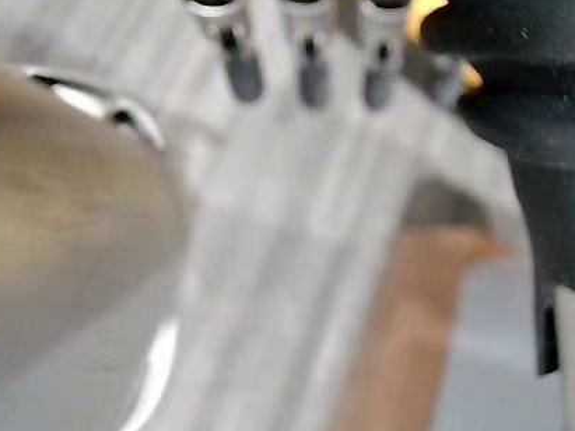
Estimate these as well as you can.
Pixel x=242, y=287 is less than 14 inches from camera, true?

no

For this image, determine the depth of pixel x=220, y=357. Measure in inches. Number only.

23.2

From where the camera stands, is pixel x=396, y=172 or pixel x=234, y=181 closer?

pixel x=234, y=181

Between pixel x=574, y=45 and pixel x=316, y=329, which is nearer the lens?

pixel x=574, y=45

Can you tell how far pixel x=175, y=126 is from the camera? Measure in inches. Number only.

22.3

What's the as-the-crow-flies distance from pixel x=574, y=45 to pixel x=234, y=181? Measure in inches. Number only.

22.1

